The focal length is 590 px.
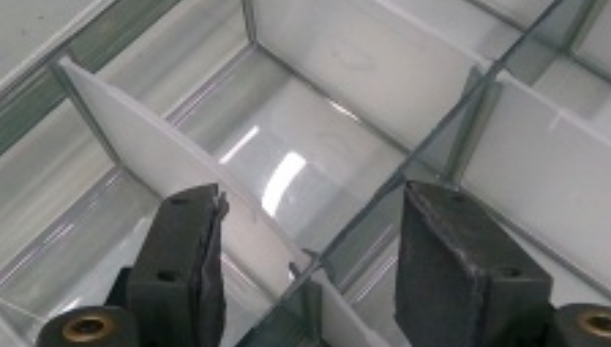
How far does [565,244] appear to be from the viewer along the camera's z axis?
5.03 inches

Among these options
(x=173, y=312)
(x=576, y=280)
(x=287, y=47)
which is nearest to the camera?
(x=173, y=312)

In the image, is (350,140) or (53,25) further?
(53,25)

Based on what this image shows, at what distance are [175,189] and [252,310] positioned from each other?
31 millimetres

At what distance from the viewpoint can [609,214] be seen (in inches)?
4.41

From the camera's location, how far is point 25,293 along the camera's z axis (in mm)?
131

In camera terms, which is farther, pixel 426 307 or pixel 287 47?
pixel 287 47

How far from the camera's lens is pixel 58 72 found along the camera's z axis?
112 millimetres

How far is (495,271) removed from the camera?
67 mm

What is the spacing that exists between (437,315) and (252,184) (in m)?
0.07

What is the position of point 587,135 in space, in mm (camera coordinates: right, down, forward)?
(47, -6, 102)

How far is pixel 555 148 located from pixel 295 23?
63mm

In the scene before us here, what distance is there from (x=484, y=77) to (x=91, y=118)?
0.259 ft

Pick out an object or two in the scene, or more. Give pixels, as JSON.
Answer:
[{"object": "white divider", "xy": [159, 154]}]

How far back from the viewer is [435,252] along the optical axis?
0.08 metres

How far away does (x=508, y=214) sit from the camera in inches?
5.29

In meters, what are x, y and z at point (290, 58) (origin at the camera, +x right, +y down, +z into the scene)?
(-0.004, -0.029, 0.154)

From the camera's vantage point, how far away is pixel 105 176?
0.14 metres
